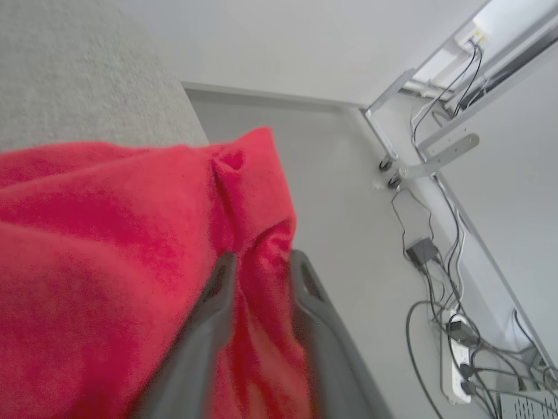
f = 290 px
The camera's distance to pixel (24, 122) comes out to 15.1 centimetres.
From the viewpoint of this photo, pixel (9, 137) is 14.2 centimetres away.
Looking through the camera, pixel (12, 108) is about 15.1 centimetres away.
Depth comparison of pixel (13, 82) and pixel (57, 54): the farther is pixel (57, 54).
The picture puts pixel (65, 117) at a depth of 16.8 centimetres.
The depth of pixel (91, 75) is 19.9 centimetres.
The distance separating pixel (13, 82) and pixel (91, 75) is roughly 5.2 centimetres.
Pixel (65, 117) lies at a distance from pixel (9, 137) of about 3.5 centimetres.
